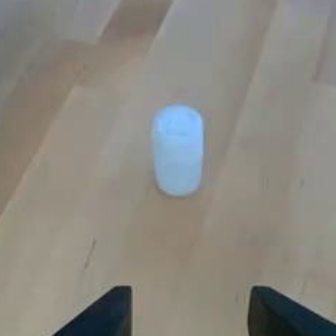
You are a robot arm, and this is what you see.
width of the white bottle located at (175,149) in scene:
3 cm
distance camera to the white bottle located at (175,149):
29 cm
